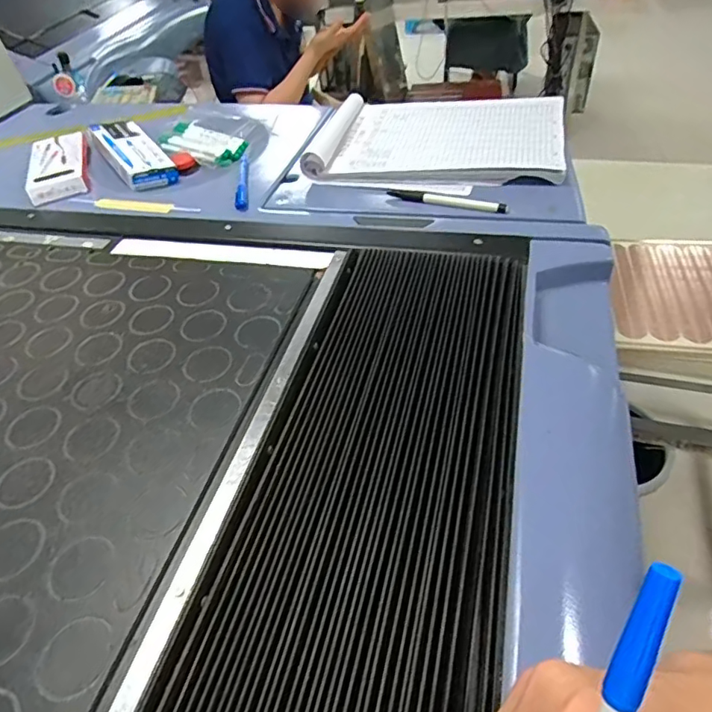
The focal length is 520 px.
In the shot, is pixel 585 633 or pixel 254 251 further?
pixel 254 251

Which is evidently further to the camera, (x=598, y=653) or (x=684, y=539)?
(x=684, y=539)

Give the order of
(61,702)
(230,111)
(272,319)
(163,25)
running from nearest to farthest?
(61,702), (272,319), (230,111), (163,25)

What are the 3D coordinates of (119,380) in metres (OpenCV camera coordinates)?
(-0.199, 0.020, 0.440)

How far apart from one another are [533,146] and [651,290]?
29.4 centimetres

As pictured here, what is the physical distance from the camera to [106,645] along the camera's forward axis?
295mm

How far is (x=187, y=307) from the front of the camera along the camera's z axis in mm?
502

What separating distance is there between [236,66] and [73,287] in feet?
3.724

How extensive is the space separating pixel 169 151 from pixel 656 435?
91.5 centimetres

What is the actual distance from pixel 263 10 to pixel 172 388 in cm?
139.5

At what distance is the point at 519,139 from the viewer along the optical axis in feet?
2.135

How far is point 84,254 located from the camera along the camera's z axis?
583 millimetres

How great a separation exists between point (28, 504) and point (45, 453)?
0.043 m

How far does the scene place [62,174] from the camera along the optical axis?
2.279 ft

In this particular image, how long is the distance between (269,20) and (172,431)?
1.447 meters

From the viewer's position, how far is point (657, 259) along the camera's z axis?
81.6 cm

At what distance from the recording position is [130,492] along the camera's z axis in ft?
1.190

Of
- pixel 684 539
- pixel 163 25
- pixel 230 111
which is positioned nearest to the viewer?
pixel 230 111

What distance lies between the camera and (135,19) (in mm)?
1968

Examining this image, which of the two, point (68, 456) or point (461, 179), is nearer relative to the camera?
point (68, 456)

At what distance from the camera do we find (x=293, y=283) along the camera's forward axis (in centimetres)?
51.5

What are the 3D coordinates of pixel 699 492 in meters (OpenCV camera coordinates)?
(0.837, 0.332, 1.274)

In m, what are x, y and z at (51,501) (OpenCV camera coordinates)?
(-0.211, 0.101, 0.363)
